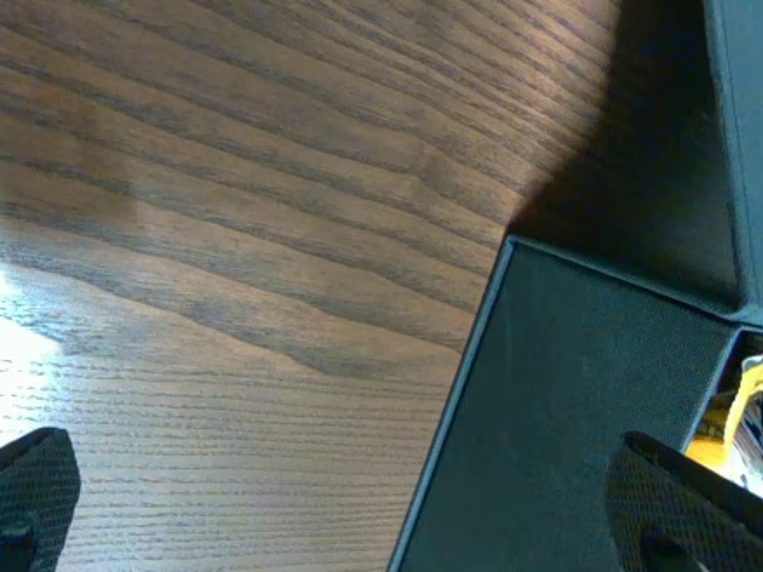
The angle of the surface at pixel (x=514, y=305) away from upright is 1 degree.
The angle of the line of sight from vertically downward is 36 degrees.
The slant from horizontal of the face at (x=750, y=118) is 27 degrees.
